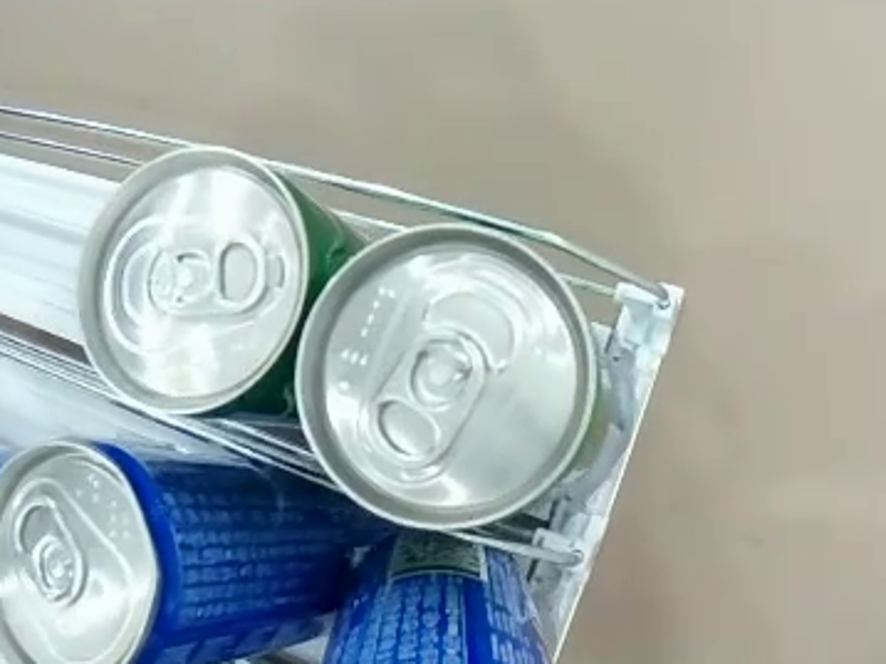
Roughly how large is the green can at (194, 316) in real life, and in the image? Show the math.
Actual size ≈ 5.1 cm
Edges: (156, 409), (258, 161)
Size in pixels = sqrt((258 - 156)^2 + (409 - 161)^2) = 268 px
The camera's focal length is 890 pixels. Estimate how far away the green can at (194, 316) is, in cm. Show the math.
Depth = focal length * actual size / size in pixels = 890 * 5.1 / 268 = 16.9 cm
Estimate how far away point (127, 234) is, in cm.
16.9
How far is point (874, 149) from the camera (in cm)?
26.2
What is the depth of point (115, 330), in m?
0.169
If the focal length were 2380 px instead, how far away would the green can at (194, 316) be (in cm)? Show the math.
Depth = focal length * actual size / size in pixels = 2380 * 5.1 / 268 = 45.3 cm
